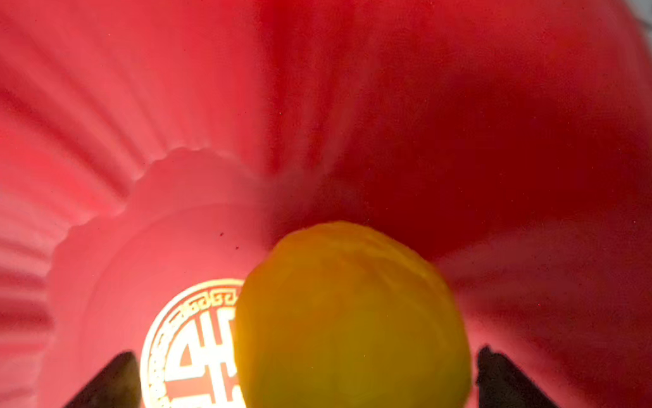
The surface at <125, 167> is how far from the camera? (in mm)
129

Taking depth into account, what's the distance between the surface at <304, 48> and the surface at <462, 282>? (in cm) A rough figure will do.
7

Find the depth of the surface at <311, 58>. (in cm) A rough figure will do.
10

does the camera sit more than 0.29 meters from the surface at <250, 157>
no

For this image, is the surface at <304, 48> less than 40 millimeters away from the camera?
no

